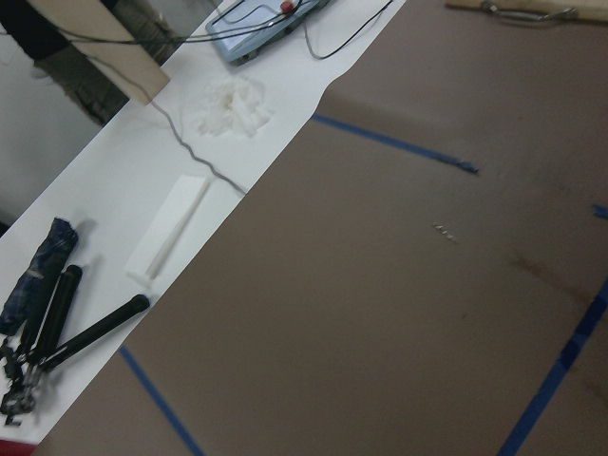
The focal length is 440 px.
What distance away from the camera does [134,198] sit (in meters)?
0.889

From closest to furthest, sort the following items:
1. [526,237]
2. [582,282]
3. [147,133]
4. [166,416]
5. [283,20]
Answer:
[582,282]
[526,237]
[166,416]
[283,20]
[147,133]

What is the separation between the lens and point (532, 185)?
0.421 meters

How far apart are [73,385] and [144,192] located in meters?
0.375

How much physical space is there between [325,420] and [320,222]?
0.700ft

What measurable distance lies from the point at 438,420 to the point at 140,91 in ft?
3.193

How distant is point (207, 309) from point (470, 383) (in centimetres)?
29.8

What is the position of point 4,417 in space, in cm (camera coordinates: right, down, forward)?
(-47.2, 29.4, 68.9)

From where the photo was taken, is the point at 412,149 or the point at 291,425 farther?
the point at 412,149

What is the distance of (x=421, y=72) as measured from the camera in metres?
0.561

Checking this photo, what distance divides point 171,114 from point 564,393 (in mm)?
909

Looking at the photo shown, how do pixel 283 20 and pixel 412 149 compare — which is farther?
pixel 283 20

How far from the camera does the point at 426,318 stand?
0.402m

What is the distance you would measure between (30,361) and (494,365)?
69.3 cm

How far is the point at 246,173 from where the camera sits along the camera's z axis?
30.57 inches

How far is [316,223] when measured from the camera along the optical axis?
513 mm

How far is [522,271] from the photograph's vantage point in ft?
1.263

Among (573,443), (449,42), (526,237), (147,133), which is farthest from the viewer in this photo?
(147,133)

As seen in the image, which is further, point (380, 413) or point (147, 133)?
point (147, 133)

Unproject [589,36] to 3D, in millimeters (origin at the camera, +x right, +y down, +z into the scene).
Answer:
(310, -211, 478)

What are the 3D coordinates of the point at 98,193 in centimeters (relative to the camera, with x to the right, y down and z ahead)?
(-44.8, -8.1, 96.0)

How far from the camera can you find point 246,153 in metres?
0.804

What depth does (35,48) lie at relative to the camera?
4.004 ft
